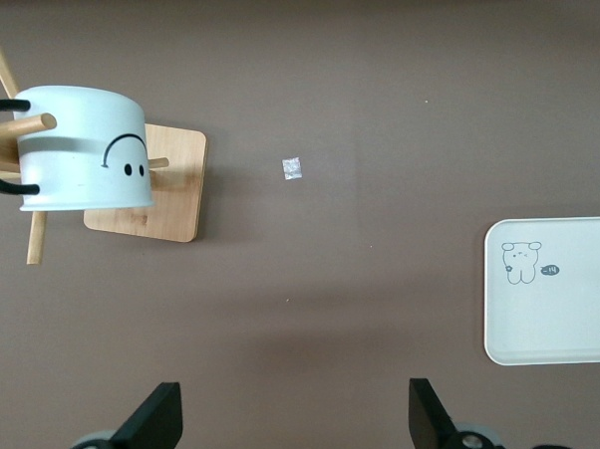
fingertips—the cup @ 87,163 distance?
The fingertips are 0.222 metres from the cup @ 87,163.
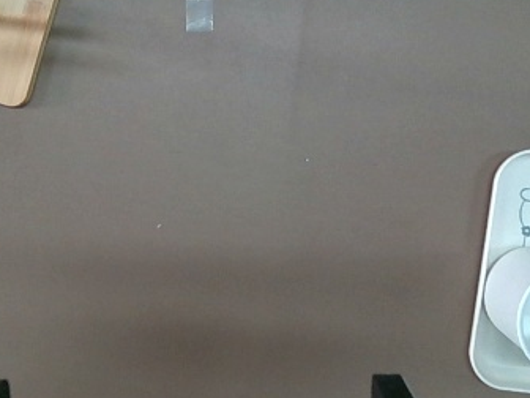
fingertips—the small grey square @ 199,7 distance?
The fingertips are 0.430 metres from the small grey square @ 199,7.
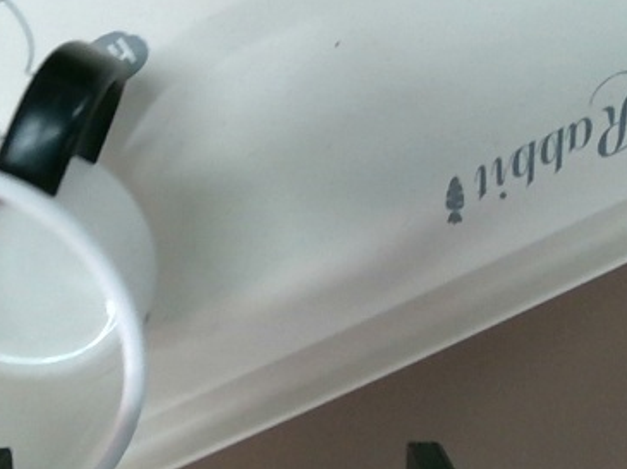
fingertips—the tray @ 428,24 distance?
The fingertips are 0.156 metres from the tray @ 428,24.
